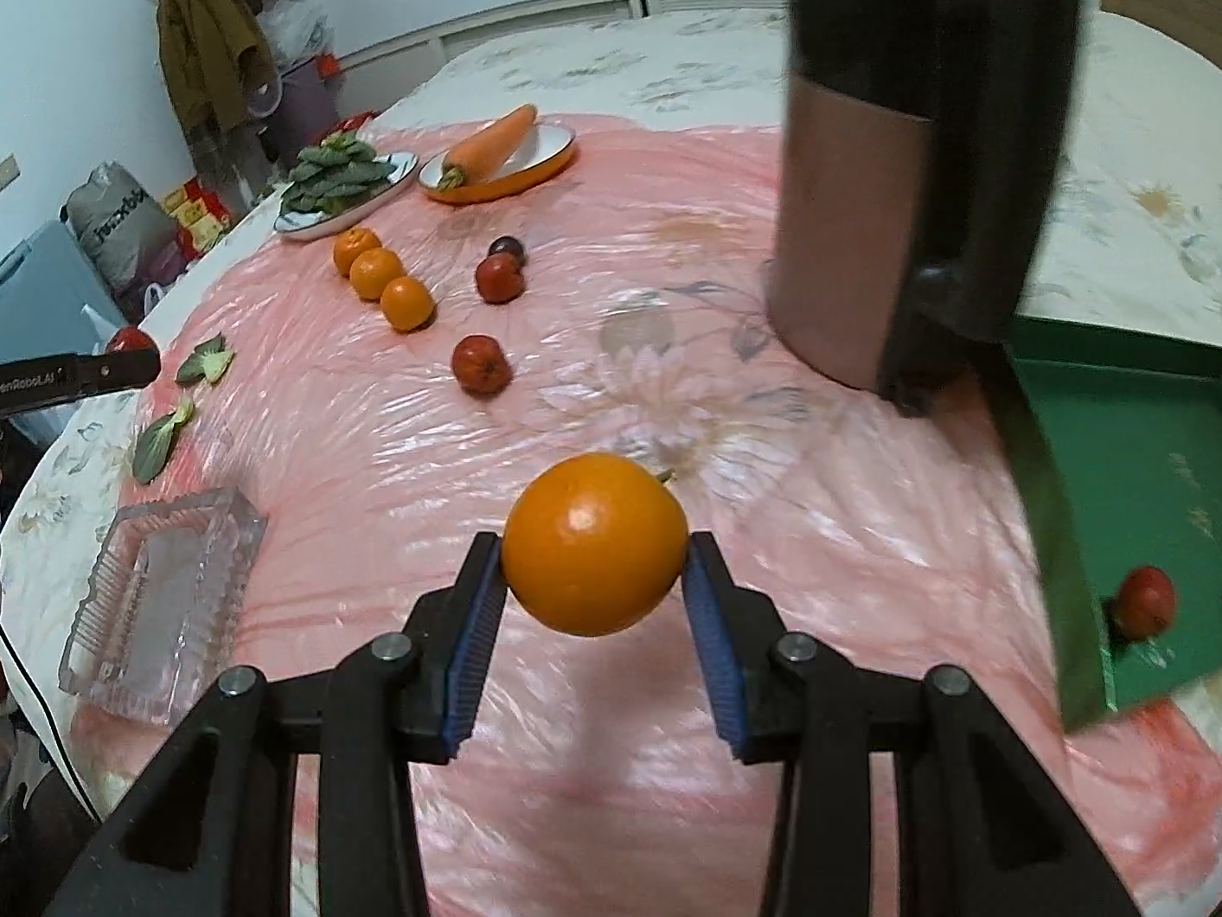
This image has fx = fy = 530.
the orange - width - 3.9 cm
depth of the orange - 9.9 cm
